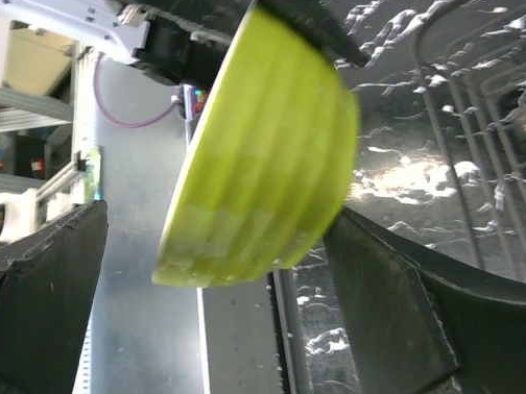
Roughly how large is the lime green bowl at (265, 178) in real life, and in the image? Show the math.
True size ~ 8.2 cm
Edges: (224, 284), (315, 49)
Size in pixels = sqrt((315 - 224)**2 + (284 - 49)**2) = 252 px
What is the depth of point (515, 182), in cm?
31.2
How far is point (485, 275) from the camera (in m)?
0.082
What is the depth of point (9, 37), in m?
2.402
